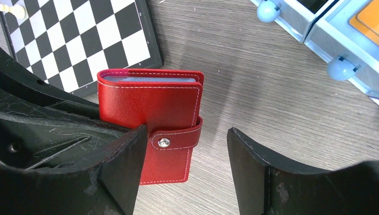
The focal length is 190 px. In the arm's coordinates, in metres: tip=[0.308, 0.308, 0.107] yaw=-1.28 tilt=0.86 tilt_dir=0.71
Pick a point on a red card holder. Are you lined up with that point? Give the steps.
Red card holder: at (149, 112)
Where the gripper would land if it went straight down: (189, 128)
Gap right in the image ≈ -0.022 m
Gap up in the image ≈ 0.014 m
Image right, in the arm's axes = (cos(yaw), sin(yaw)) = (cos(-1.28), sin(-1.28)) = (0.287, -0.958)
Image up, in the arm's axes = (-sin(yaw), cos(yaw)) = (0.958, 0.287)
Move = gap right × image right + gap up × image up = -0.022 × (0.287, -0.958) + 0.014 × (0.958, 0.287) = (0.007, 0.025) m
Goal = tip + move = (0.308, 0.308) + (0.007, 0.025) = (0.315, 0.333) m
Length of the move = √(0.007² + 0.025²) = 0.026 m
Lined up (within 0.02 m)? 0.026 ≥ 0.02, so no
